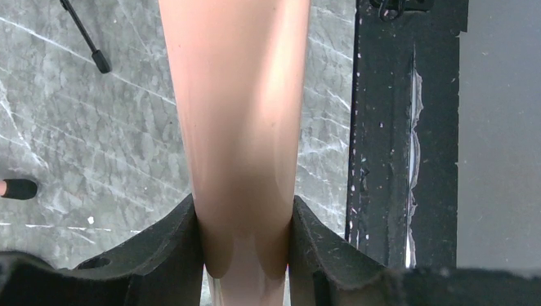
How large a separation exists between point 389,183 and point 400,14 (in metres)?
0.180

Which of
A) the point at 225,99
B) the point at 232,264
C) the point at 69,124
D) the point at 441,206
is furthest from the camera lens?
the point at 441,206

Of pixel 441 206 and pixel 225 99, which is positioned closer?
pixel 225 99

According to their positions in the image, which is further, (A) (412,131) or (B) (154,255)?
(A) (412,131)

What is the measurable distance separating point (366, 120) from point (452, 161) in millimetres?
103

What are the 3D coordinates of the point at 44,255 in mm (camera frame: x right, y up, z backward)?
(-218, -99, -332)

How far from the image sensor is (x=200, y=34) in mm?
71

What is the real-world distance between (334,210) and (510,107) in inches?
9.02

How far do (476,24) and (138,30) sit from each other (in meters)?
0.368

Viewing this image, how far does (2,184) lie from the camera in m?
0.307

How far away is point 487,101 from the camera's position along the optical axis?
390mm

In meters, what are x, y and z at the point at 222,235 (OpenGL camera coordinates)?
(-0.015, -0.025, -0.107)

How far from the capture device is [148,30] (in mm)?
362

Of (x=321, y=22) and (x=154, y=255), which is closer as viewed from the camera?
(x=154, y=255)

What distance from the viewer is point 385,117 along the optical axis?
14.91 inches

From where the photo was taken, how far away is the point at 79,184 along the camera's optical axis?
1.119 ft

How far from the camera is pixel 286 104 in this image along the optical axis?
0.084 meters

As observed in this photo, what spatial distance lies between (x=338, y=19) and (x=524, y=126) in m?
0.237

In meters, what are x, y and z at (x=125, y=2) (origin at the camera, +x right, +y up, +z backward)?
(-0.150, 0.156, -0.362)

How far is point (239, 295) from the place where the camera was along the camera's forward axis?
126 millimetres

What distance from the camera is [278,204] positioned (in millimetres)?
103

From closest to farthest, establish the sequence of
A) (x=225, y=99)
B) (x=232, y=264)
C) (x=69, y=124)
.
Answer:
(x=225, y=99), (x=232, y=264), (x=69, y=124)

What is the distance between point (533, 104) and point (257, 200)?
426mm
